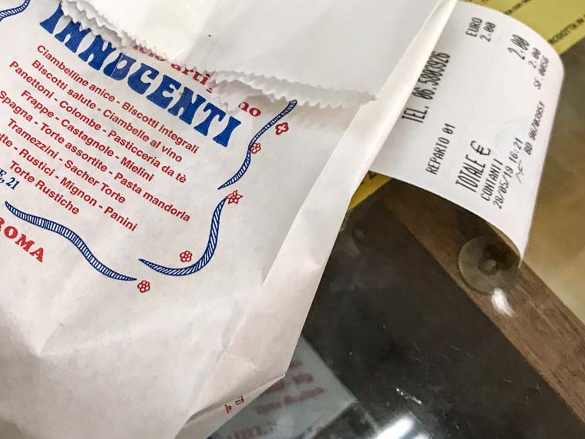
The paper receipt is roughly 5.6 cm across.
